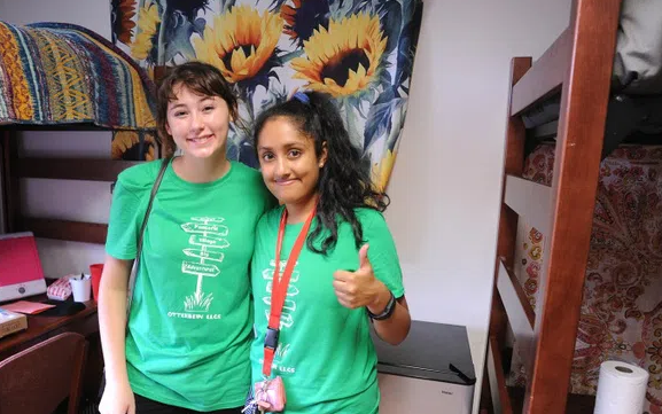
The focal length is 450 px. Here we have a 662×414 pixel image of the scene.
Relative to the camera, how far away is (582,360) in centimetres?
165

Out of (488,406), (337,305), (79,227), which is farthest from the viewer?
(79,227)

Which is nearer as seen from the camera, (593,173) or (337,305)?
(593,173)

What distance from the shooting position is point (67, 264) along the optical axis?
2.36 meters

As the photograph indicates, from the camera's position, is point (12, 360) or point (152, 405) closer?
point (152, 405)

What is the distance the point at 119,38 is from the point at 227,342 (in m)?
1.70

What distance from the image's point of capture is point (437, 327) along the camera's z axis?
1.88 meters

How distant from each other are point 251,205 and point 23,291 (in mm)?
1562

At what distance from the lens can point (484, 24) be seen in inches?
70.9

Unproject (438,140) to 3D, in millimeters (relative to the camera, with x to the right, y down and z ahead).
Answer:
(428, -267, 1877)

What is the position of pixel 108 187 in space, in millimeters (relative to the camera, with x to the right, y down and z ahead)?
(-1174, -103, 2267)

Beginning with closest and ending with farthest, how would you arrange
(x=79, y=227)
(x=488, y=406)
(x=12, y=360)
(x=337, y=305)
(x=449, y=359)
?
(x=337, y=305)
(x=12, y=360)
(x=449, y=359)
(x=488, y=406)
(x=79, y=227)

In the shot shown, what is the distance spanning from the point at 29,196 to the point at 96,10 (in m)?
1.08

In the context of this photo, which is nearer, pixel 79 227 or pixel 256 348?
pixel 256 348

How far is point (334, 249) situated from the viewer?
3.32ft

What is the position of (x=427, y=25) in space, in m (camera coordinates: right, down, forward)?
(0.37, -0.71, 1.84)

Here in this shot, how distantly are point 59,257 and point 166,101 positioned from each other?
1.79 meters

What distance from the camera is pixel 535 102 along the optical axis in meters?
1.12

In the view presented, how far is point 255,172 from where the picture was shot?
1.22 meters

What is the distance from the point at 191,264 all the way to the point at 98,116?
3.13 feet

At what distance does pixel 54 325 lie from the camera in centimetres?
175

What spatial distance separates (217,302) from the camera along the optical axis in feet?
3.55

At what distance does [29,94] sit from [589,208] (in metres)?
1.58
